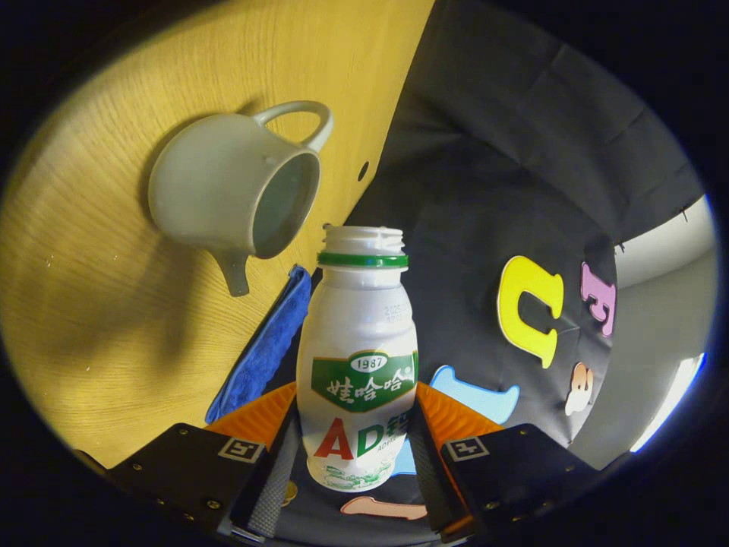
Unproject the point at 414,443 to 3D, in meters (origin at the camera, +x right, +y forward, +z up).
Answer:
(0.025, 0.086, -0.091)

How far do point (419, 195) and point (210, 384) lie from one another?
636 millimetres

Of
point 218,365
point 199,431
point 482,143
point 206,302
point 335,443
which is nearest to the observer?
point 199,431

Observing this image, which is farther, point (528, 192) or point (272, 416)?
point (528, 192)

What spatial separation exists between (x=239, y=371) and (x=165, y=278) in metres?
0.244

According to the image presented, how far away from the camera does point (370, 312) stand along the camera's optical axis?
90mm

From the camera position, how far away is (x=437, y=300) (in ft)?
1.645

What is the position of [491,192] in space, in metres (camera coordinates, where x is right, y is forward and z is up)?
(0.367, 0.592, 0.264)

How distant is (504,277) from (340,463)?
0.575m

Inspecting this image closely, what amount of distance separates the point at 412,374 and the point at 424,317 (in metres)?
0.406

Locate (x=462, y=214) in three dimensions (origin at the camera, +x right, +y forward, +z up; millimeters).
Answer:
(263, 598, 180)

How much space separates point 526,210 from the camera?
1.947ft

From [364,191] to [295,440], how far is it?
24.15 inches

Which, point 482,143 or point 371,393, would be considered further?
point 482,143

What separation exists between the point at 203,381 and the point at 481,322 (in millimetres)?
530

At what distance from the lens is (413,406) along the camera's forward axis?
0.104 meters

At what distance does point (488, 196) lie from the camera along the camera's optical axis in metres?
0.592

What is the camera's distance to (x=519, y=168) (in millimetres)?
578

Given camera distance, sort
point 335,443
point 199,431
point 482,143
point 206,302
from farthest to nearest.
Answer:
point 482,143, point 206,302, point 335,443, point 199,431

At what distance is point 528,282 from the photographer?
20.75 inches

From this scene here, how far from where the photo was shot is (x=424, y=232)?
0.602 m

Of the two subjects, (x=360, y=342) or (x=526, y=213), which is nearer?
(x=360, y=342)

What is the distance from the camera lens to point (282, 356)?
434mm
